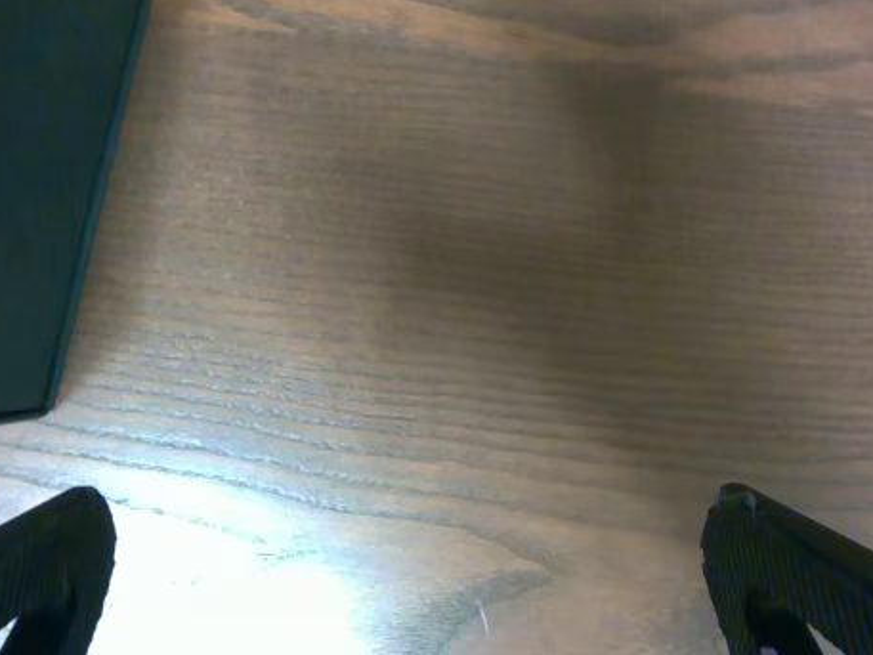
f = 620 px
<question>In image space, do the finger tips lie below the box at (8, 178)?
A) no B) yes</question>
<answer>B</answer>
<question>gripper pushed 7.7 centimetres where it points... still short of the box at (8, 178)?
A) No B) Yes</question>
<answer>B</answer>
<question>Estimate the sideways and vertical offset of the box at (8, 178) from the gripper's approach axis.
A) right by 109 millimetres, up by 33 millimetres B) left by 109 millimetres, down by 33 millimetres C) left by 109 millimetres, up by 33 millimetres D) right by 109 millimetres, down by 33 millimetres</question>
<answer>C</answer>
